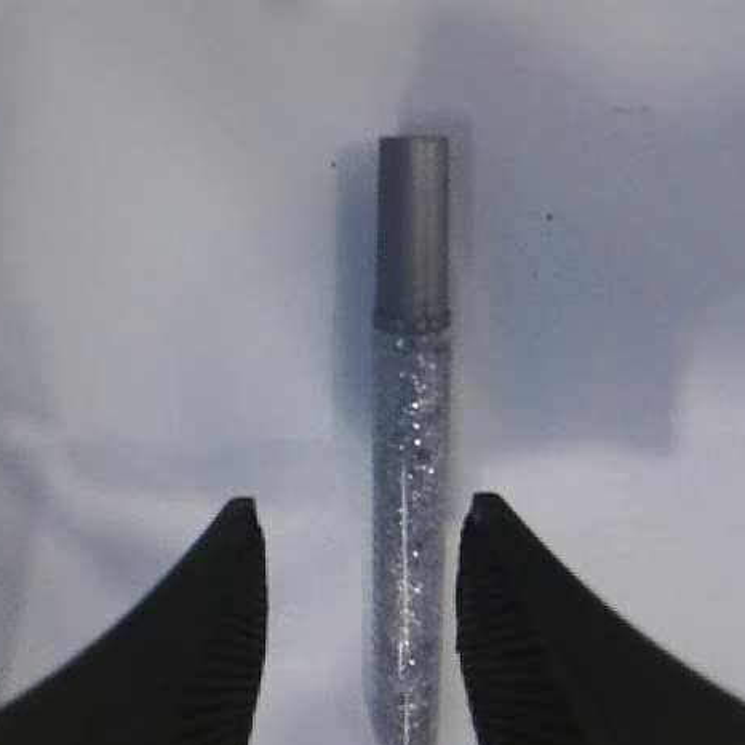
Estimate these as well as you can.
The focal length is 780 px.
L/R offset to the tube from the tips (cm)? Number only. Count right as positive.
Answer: 1.0
